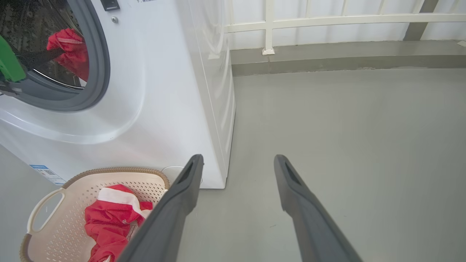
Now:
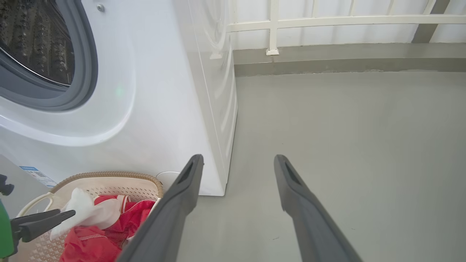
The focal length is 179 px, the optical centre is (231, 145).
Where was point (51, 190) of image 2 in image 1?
[63, 186]
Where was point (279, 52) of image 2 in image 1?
[275, 51]
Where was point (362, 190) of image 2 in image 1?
[353, 181]
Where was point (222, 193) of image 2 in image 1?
[223, 186]
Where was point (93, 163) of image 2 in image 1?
[102, 160]
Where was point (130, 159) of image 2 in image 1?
[137, 156]
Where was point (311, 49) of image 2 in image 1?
[306, 48]
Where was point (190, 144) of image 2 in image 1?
[193, 142]
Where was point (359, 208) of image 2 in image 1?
[350, 197]
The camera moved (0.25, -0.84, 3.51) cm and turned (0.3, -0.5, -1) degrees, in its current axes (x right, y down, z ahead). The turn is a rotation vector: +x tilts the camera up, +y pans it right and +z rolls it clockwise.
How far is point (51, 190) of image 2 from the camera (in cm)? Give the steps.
Same point in image 1: (63, 186)
Lens distortion: too large to triangulate
Depth by eye ≈ 40.6 cm
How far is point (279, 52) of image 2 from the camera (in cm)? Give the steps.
Same point in image 1: (275, 51)
Lens distortion: small
With the camera's turn undone = (275, 51) rotated by (-0.3, 0.5, 1) degrees = (278, 53)
Shift in x = 278 - 279 = -1 px, too small to triangulate
Depth by eye ≈ 108.0 cm
